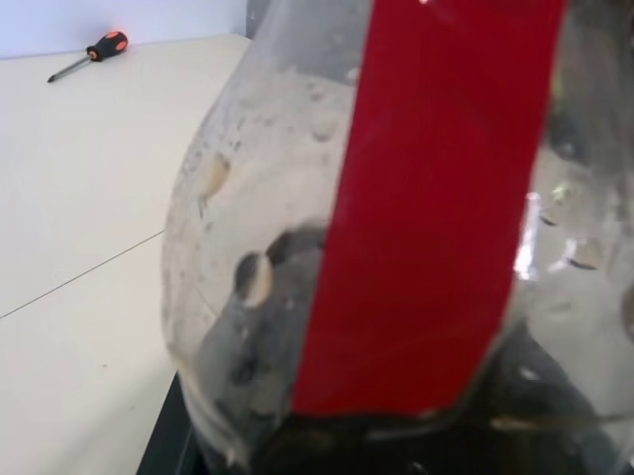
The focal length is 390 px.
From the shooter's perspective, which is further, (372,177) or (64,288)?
(64,288)

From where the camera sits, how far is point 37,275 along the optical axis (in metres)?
0.239

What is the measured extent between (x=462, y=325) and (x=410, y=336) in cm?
1.2

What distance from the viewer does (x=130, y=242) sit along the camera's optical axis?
275 mm

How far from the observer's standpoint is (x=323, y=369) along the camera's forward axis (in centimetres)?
7.8

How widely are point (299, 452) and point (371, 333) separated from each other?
0.094 feet

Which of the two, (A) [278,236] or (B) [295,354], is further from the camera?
(A) [278,236]

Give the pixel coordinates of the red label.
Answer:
(396, 248)

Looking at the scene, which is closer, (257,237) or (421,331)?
(421,331)

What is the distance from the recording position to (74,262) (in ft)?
0.827

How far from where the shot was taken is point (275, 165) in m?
0.154

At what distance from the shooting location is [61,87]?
0.464m

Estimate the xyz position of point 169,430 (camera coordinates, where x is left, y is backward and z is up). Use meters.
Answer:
(0.029, -0.077, -0.038)

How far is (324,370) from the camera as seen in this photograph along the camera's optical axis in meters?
0.078

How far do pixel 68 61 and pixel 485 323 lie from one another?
63.7cm

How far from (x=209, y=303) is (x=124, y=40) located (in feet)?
2.011

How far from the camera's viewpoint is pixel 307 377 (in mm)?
78

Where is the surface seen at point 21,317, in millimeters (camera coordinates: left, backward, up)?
(163, -214, -43)
